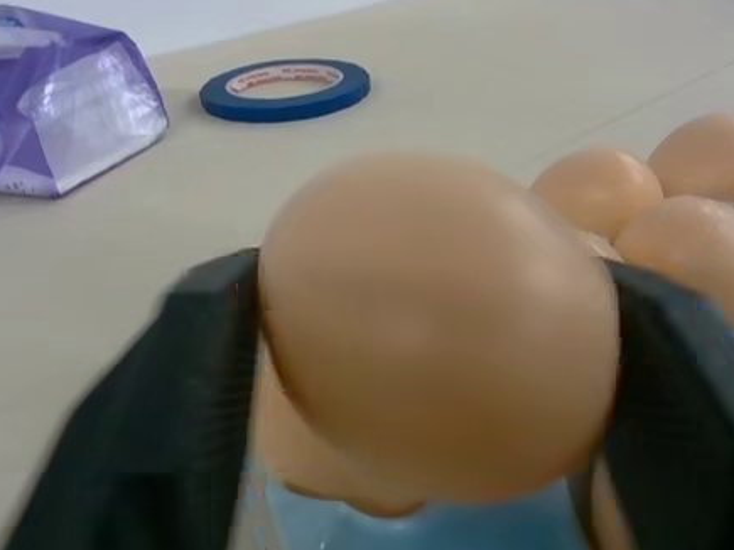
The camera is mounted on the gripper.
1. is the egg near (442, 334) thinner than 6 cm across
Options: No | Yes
Yes
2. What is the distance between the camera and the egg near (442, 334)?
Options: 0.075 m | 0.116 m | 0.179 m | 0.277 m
0.075 m
